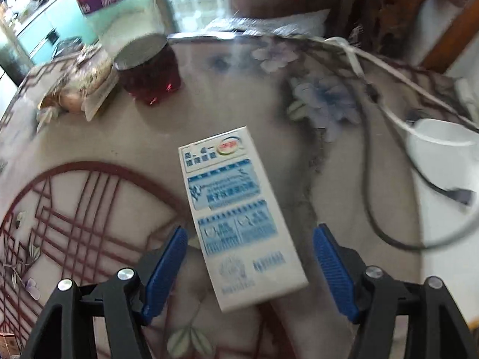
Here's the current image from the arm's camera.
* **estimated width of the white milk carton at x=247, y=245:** 5.1 cm.
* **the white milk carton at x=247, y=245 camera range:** 12.5 cm.
